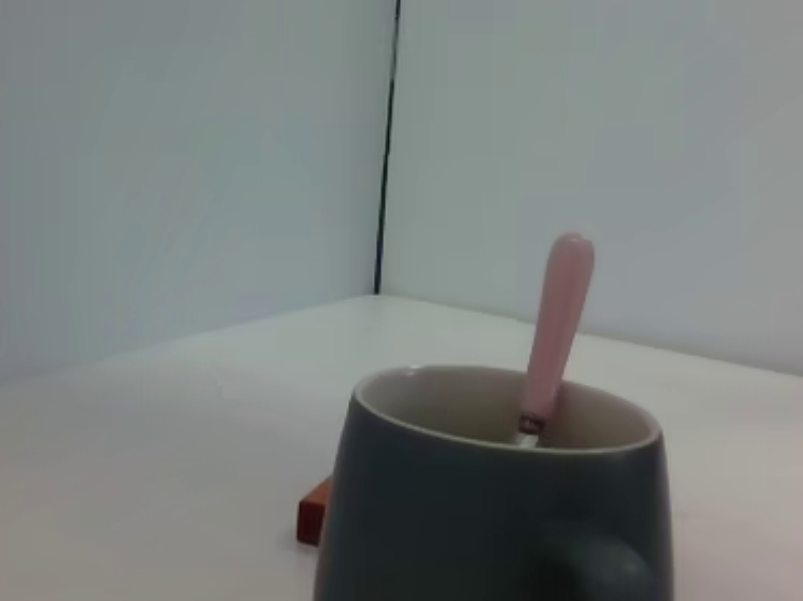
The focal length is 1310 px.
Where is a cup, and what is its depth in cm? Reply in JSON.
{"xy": [483, 520], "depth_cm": 29.9}
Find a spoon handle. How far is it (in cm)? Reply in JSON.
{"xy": [558, 326], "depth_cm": 36.2}
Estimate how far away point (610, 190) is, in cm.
86.9
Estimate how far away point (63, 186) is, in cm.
68.7
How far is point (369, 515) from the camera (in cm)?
31.8
